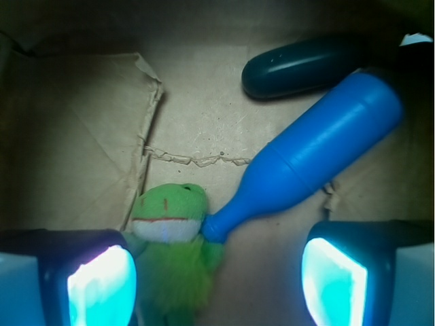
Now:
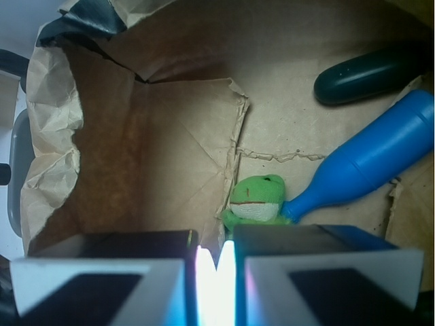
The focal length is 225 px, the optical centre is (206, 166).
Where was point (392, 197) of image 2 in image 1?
[327, 210]
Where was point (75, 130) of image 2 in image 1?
out of view
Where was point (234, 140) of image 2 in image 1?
[141, 137]
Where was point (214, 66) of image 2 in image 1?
[122, 42]
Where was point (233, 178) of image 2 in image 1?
[138, 187]
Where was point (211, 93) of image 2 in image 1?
[115, 74]
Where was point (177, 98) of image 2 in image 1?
[70, 78]
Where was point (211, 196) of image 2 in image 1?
[109, 211]
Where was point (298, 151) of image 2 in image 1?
[221, 153]
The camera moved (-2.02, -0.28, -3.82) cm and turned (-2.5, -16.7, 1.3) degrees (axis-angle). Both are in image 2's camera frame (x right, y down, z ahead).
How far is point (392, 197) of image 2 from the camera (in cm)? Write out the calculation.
Match in image 1: (327, 210)
Lens distortion: too large to triangulate
Depth by eye ≈ 13.9 cm
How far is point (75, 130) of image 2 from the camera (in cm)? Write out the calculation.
Match in image 1: out of view, so can't triangulate
Depth by eye ≈ 10.5 cm
